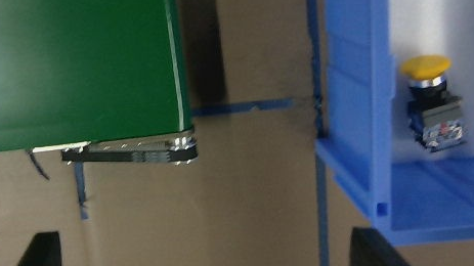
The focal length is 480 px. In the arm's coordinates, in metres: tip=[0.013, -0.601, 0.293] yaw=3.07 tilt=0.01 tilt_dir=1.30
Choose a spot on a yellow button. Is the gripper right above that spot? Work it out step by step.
Yellow button: pixel (422, 67)
Spot straight below the gripper: (184, 105)
Error right in the picture ≈ 0.202 m
Error up in the picture ≈ 0.024 m
Picture right, in the arm's axes = (cos(yaw), sin(yaw)) = (cos(3.07), sin(3.07)) = (-0.997, 0.072)
Picture up, in the arm's axes = (-sin(yaw), cos(yaw)) = (-0.072, -0.997)
Move = error right * picture right + error up * picture up = 0.202 * (-0.997, 0.072) + 0.024 * (-0.072, -0.997) = (-0.203, -0.009) m
New position = tip + move = (0.013, -0.601) + (-0.203, -0.009) = (-0.190, -0.610) m
Length of the move = sqrt((-0.203)^2 + (-0.009)^2) = 0.203 m
Lined up (within 0.02 m)? 0.203 >= 0.02, so no
